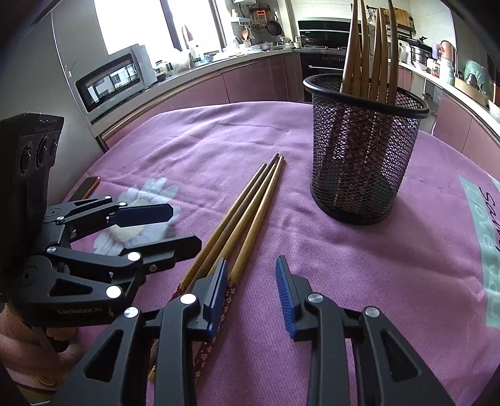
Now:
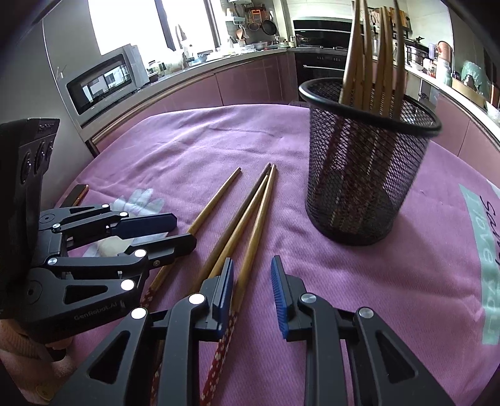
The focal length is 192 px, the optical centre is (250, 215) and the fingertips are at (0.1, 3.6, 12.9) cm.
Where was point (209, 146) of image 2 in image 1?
[219, 140]
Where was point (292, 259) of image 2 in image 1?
[299, 235]
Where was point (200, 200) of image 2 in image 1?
[212, 186]
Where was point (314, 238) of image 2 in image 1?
[319, 217]
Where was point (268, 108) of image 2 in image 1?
[275, 105]
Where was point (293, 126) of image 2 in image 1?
[299, 121]
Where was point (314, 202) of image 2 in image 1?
[318, 184]
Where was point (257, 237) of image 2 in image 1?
[261, 218]
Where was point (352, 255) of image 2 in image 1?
[355, 233]
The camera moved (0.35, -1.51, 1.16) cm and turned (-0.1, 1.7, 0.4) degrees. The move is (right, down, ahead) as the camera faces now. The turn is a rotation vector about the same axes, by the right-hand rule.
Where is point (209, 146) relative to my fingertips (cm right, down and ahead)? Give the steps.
In image 1: (219, 140)
Lens distortion: small
Without the rotation = (219, 140) rotated by (0.1, -1.7, -0.4) degrees = (213, 139)
Shift in y = 139 - 146 = -7 px, too small to triangulate
Depth by eye ≈ 23.6 cm
Right of the camera ≈ -5.5 cm
Down from the camera ≈ -9.0 cm
From the fingertips = (right, down, depth) - fingertips = (-5.5, -9.0, 23.6) - (0.1, 3.6, 12.9) = (-5.6, -12.6, 10.7) cm
Between the fingers? no
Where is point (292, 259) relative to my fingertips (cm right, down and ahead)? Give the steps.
In image 1: (299, 235)
Lens distortion: small
Without the rotation = (299, 235) rotated by (0.1, -1.7, -0.4) degrees = (293, 234)
Shift in y = 234 - 259 = -25 px
Pixels from centre = 234 - 215 = 19 px
Depth = (focal length × move down - pixels from centre × move ahead) / shift = (192 × (-1.51) - 19 × 1.16) / (-25) = (-289.92 - 22.04) / (-25) = -311.96 / (-25) = 12.5 cm
Right of the camera = (x - centre x) × depth / focal length = (292 - 250) × 12.5 / 192 = 2.7 cm
Down from the camera = (y - centre y) × depth / focal length = (259 - 215) × 12.5 / 192 = 2.9 cm
From the fingertips = (right, down, depth) - fingertips = (2.7, 2.9, 12.5) - (0.1, 3.6, 12.9) = (2.6, -0.7, -0.4) cm
Between the fingers? maybe
